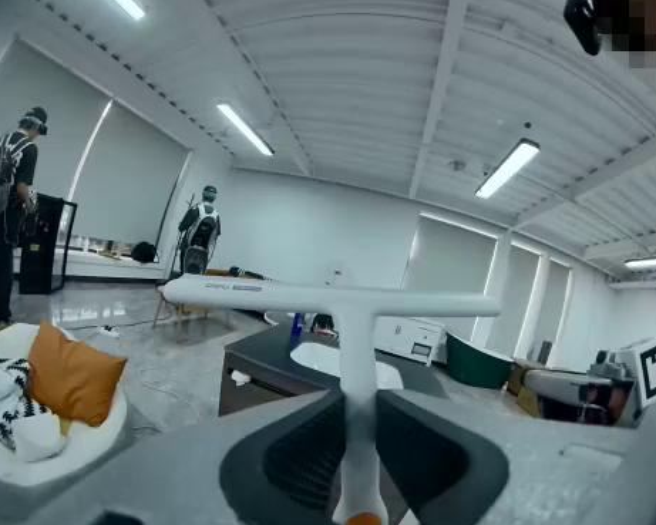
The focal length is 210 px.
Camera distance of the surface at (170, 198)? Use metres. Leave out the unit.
3.69
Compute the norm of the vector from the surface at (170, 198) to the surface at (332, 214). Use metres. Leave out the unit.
3.13
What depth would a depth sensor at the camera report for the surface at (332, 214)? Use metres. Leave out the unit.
4.03
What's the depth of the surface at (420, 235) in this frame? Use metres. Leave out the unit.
3.70
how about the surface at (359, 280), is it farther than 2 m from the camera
yep
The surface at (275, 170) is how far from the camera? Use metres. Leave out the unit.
4.27
